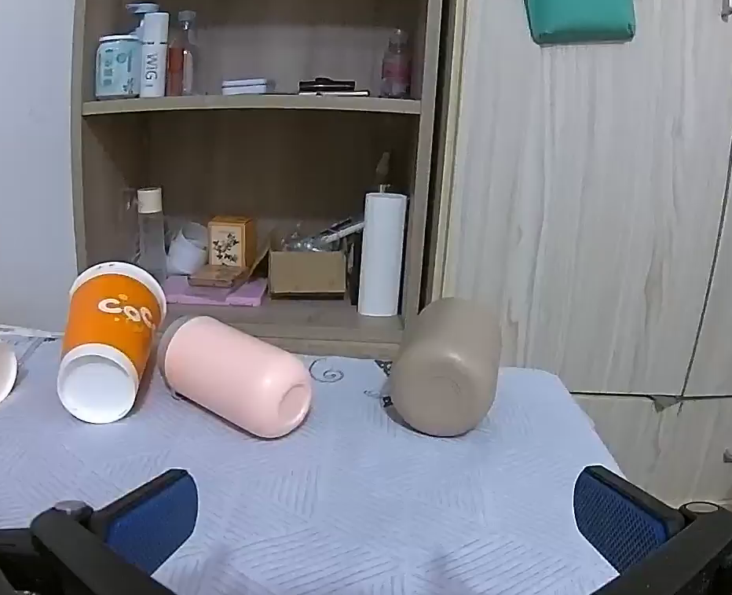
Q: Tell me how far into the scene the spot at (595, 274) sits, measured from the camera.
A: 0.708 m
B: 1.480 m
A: A
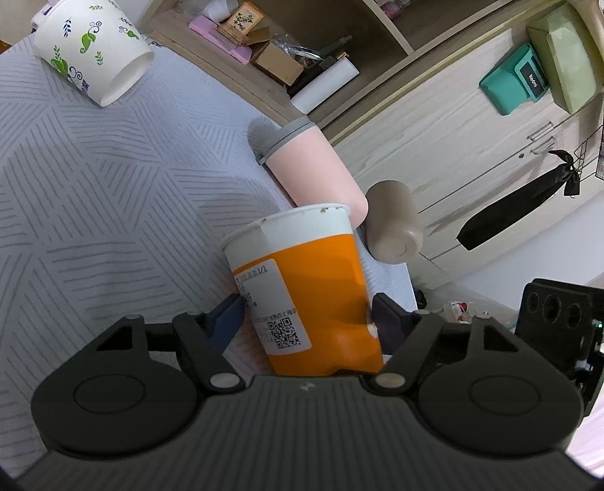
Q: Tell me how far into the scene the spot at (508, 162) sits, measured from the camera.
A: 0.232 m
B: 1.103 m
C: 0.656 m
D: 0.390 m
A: C
